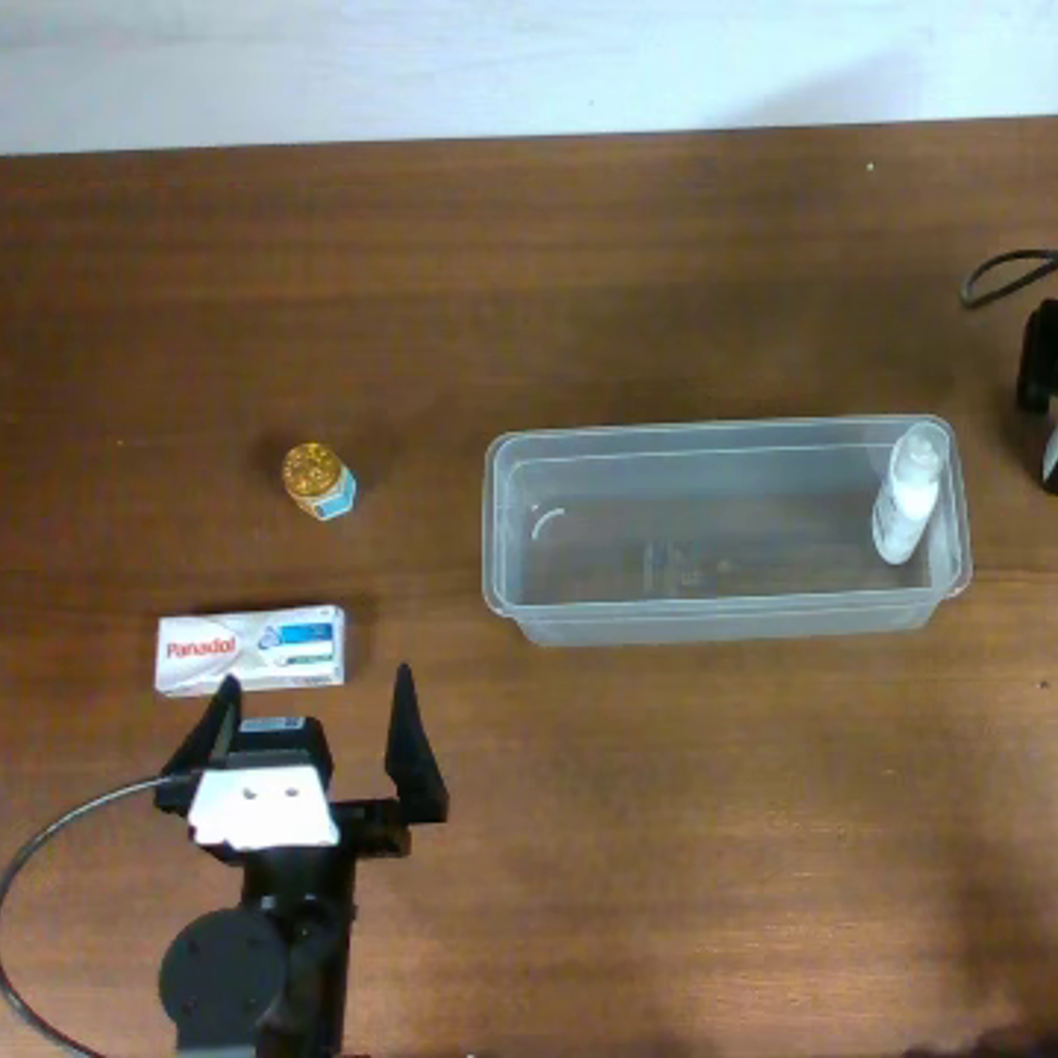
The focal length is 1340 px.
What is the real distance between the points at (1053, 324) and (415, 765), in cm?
46.9
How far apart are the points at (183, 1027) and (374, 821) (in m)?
0.139
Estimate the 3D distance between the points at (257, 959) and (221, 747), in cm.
19.2
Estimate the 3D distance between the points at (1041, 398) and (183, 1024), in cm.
59.7
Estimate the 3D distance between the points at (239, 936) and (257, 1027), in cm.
4.2
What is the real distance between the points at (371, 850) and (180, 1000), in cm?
15.6
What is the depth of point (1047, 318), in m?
0.845
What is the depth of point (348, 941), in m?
0.696
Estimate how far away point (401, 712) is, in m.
0.736
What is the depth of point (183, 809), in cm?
71.8
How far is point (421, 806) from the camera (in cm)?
74.0
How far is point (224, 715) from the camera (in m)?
0.753
